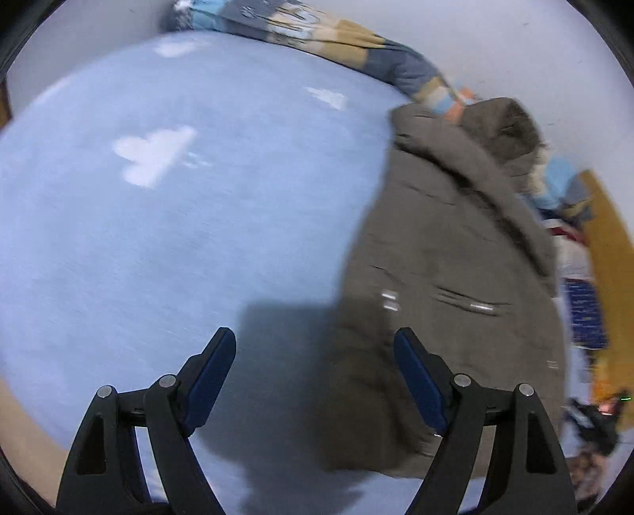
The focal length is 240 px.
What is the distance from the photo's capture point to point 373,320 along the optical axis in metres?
0.152

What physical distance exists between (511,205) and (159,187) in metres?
0.431

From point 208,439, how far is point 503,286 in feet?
1.055

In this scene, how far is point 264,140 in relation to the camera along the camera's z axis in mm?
230

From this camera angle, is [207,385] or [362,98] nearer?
[207,385]

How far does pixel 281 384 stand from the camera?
0.137m

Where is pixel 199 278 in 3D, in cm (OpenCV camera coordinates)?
(-7.7, 1.0, 15.0)

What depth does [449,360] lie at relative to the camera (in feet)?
0.517

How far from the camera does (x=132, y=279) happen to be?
0.132m

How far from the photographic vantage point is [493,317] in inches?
7.90

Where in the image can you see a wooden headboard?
(610, 254)

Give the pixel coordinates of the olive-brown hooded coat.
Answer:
(448, 277)

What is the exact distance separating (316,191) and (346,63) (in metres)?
0.521

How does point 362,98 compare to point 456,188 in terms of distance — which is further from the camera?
point 362,98

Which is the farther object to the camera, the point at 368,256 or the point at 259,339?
the point at 368,256

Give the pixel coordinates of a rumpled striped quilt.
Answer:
(357, 44)

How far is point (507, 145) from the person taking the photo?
446 millimetres

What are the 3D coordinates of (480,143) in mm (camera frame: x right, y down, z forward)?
(363, -266, 393)

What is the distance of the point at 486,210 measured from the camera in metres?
0.277

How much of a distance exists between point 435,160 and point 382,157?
70 mm
